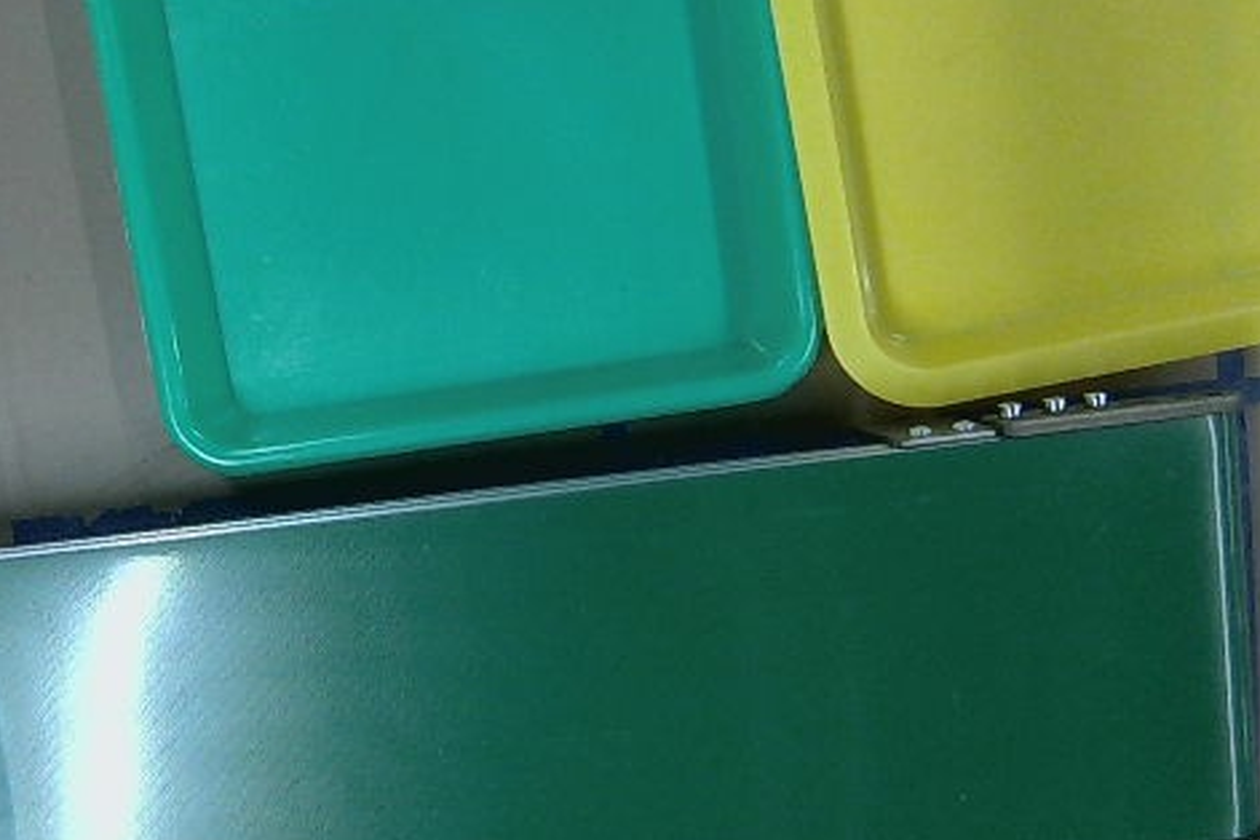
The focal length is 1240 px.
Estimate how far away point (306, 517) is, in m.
0.437
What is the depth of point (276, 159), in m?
0.481
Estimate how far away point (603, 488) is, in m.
0.425
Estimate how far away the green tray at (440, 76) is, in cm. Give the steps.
Real size ≈ 24.5 cm
Edges: (116, 153), (773, 59)
Size in pixels = √((773 - 116)² + (153 - 59)²) = 664 px
Distance = focal length × real size / size in pixels = 1240 × 24.5 / 664 = 45.8 cm
